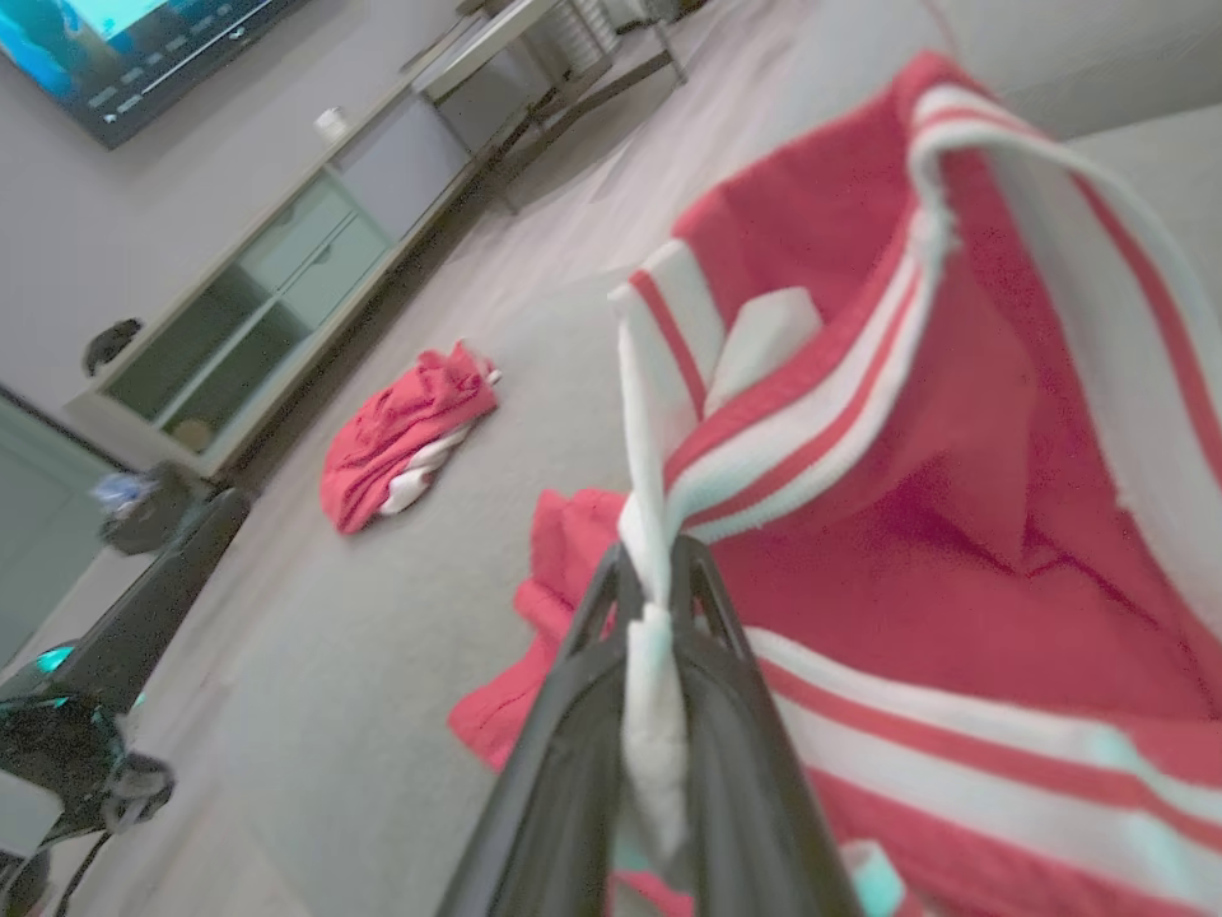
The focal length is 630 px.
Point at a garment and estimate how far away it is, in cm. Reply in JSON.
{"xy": [419, 415], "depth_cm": 45.9}
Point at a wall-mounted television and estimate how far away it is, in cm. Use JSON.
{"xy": [113, 55], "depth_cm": 177.4}
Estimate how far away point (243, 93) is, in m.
2.101
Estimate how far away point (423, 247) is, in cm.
263.1
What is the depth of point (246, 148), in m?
2.118
